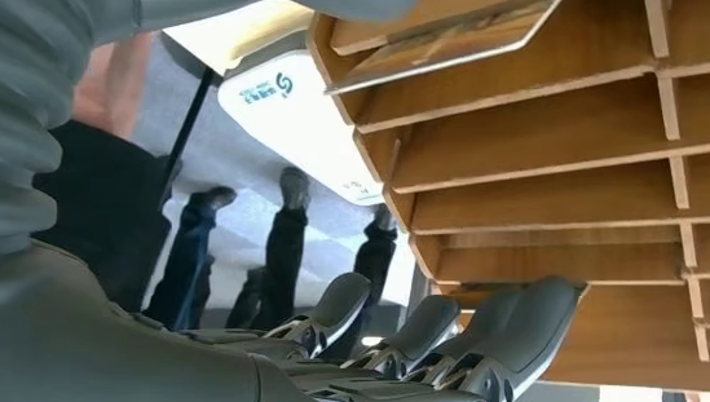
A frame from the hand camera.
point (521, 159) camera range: 18 cm
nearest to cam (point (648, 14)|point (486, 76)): point (648, 14)
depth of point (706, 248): 18 cm
